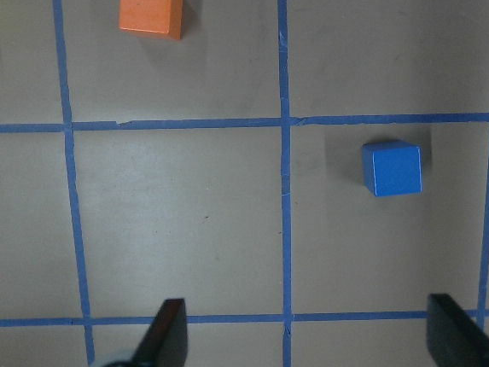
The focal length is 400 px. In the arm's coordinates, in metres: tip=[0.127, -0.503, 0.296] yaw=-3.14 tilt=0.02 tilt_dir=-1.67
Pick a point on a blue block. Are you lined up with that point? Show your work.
Blue block: at (391, 164)
Where the gripper would land: (285, 188)
Error right in the image ≈ 0.106 m
Error up in the image ≈ 0.031 m
Image right, in the arm's axes = (cos(yaw), sin(yaw)) = (cos(-3.14), sin(-3.14)) = (-1.000, -0.002)
Image up, in the arm's axes = (-sin(yaw), cos(yaw)) = (0.002, -1.000)
Move = error right × image right + error up × image up = 0.106 × (-1.000, -0.002) + 0.031 × (0.002, -1.000) = (-0.106, -0.031) m
Goal = tip + move = (0.127, -0.503) + (-0.106, -0.031) = (0.021, -0.534) m
Length of the move = √((-0.106)² + (-0.031)²) = 0.110 m
Lined up (within 0.02 m)? 0.110 ≥ 0.02, so no
